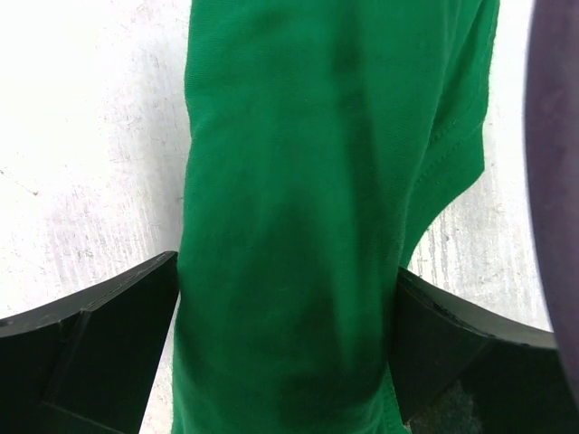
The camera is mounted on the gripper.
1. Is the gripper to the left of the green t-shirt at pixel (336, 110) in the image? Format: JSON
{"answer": true}
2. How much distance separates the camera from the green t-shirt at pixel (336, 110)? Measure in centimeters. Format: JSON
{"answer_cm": 10.7}
